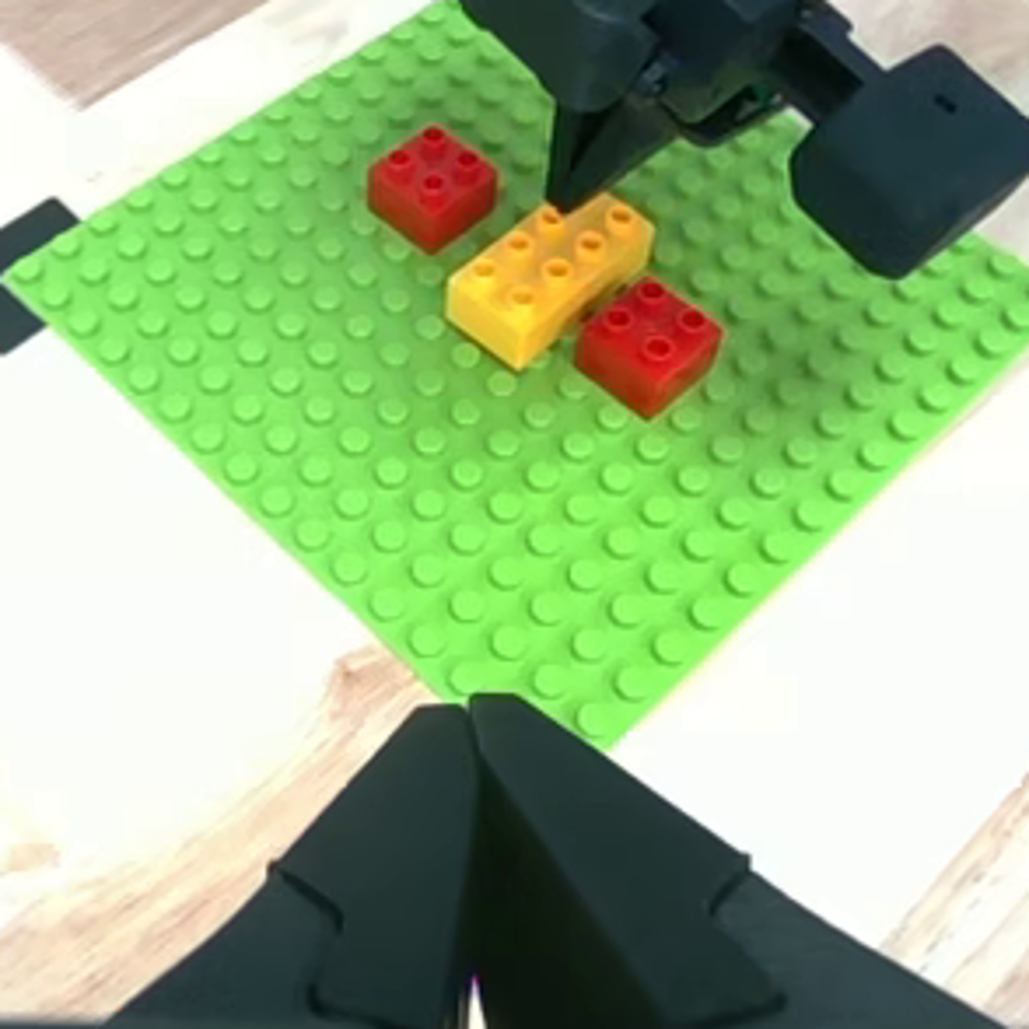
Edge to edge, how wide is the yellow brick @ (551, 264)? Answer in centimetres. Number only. 3.4
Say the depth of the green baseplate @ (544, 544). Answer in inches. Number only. 15.7
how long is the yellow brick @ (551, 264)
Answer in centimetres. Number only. 6.6
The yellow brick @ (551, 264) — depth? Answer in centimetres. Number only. 42.9
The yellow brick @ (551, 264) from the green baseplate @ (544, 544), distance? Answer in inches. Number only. 3.6
